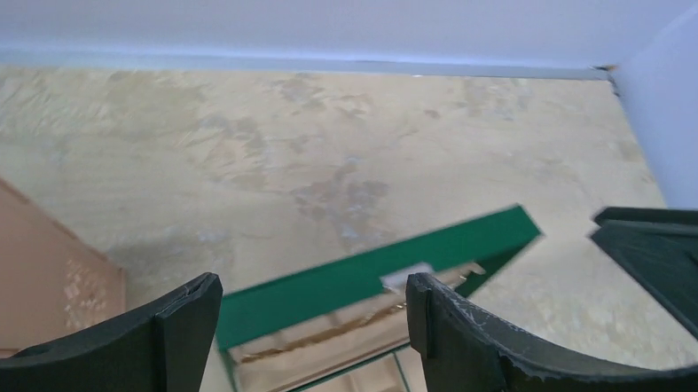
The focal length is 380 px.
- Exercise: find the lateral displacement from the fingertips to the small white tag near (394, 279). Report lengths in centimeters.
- Compared with the fingertips, the small white tag near (394, 279) sits off to the side by 4.1 centimeters right.
